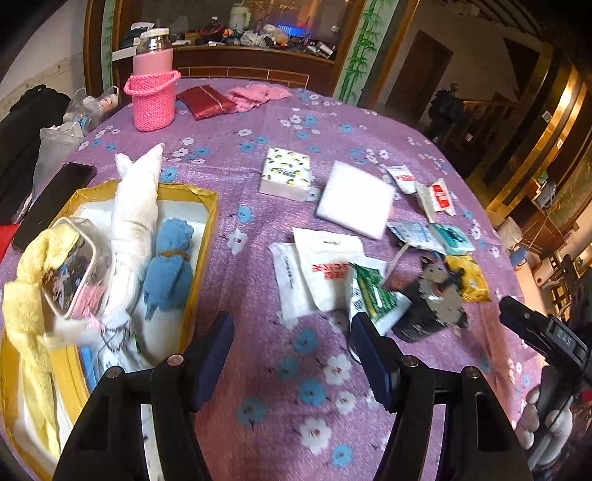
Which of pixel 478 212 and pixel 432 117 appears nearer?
pixel 478 212

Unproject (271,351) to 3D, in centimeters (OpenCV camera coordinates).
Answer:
(-1.6, 7.2, 16.0)

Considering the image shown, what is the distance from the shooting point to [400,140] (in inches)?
19.51

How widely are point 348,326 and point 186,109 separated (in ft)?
1.526

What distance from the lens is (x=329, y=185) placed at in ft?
0.777

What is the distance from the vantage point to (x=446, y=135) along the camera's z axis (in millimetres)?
2273

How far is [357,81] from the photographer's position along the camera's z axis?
3.261ft

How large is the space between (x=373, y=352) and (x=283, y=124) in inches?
16.13

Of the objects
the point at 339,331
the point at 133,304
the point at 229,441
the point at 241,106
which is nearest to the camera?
the point at 229,441

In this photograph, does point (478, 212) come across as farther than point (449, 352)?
Yes

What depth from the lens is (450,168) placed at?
1.626ft

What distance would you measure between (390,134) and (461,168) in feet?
7.656

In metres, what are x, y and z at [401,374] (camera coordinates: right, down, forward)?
(0.040, 0.043, 0.068)

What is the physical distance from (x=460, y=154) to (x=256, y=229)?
10.488 ft

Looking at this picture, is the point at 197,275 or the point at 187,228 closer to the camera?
the point at 197,275

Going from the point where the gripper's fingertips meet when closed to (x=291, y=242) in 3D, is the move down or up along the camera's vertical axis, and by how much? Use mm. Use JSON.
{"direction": "up", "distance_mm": 46}

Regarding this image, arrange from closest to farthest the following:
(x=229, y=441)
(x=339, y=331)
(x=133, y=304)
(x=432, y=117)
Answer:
(x=229, y=441) < (x=133, y=304) < (x=339, y=331) < (x=432, y=117)

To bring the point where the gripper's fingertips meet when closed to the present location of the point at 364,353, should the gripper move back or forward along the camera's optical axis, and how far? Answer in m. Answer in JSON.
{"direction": "back", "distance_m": 0.038}

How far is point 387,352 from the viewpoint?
79 millimetres

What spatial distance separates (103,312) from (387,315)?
0.227 meters

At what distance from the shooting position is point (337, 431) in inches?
5.11

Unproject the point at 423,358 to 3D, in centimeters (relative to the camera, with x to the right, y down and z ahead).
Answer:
(12.9, 10.2, 18.0)

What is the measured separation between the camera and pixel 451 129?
2.150m

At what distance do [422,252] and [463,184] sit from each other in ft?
1.294

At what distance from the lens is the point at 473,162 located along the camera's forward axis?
5.887 feet

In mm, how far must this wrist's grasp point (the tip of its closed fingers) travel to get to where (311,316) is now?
59

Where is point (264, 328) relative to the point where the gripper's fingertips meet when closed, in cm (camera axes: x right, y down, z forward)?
(-2.1, 2.1, 3.8)
